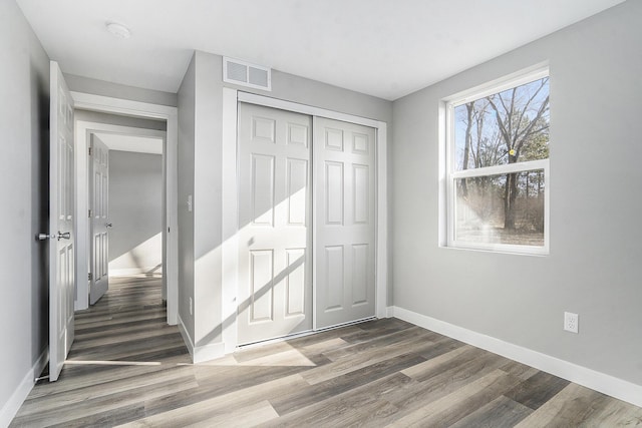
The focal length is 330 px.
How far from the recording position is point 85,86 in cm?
298

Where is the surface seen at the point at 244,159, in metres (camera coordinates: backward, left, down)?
(-2.76, 0.65, -0.46)

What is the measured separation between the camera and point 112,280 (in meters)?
5.65

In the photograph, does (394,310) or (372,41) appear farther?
(394,310)

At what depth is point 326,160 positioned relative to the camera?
3197mm

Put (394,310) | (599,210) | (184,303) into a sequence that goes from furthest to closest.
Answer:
(394,310), (184,303), (599,210)

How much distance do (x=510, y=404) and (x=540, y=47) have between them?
2.41 meters

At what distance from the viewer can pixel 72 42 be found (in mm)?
2395

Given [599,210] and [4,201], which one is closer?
[4,201]

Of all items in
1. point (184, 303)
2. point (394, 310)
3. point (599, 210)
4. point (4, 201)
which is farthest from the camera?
point (394, 310)

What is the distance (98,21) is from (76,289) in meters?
2.99

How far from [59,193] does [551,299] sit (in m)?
3.44

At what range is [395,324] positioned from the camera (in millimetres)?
3354

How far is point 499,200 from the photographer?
2.72 m

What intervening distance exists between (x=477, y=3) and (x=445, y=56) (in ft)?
2.13

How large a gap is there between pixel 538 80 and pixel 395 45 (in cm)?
111

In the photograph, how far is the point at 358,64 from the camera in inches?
109

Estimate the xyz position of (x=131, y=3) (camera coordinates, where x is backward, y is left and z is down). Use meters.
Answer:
(-1.96, 1.13, -1.26)

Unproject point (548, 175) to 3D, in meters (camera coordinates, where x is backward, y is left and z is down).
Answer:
(-2.36, -1.64, -0.28)

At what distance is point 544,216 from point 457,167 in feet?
2.87

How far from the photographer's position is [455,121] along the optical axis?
10.2 ft

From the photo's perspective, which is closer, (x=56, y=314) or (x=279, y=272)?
(x=56, y=314)

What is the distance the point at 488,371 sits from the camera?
233 cm
